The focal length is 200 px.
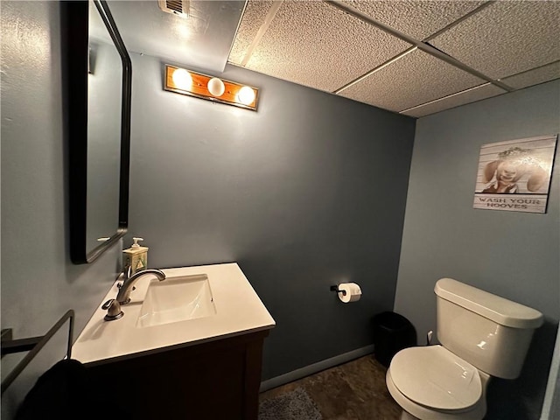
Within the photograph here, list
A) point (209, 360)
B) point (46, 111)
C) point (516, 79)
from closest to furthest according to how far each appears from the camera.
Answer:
point (46, 111) → point (209, 360) → point (516, 79)

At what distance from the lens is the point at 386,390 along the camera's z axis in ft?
5.22

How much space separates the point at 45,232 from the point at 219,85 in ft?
3.44

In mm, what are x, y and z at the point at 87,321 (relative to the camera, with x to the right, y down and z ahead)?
(-712, 414, 751)

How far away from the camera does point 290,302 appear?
5.16ft

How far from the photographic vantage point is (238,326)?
79 cm

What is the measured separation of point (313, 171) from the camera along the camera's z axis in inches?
61.2

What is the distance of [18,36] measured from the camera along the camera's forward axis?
0.39m

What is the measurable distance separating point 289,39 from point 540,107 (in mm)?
1584

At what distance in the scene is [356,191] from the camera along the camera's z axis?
173cm

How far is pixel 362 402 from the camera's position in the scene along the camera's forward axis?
149 cm

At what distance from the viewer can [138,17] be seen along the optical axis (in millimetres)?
856

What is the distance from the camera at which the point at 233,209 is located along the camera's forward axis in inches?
53.2

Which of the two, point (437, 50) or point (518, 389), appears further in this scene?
point (518, 389)

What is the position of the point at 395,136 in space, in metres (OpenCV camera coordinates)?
(1.05, -0.66, 1.83)

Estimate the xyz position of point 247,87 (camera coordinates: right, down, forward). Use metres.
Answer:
(-0.20, -0.76, 1.26)

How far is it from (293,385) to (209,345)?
1.26 m

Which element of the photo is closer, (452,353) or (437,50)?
(437,50)

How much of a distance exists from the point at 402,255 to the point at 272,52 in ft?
6.56

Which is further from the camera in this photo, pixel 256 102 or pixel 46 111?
pixel 256 102

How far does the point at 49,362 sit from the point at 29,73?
0.68 m

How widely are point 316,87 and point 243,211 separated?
1027 millimetres

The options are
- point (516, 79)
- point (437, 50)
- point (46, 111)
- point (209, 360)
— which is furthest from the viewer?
point (516, 79)
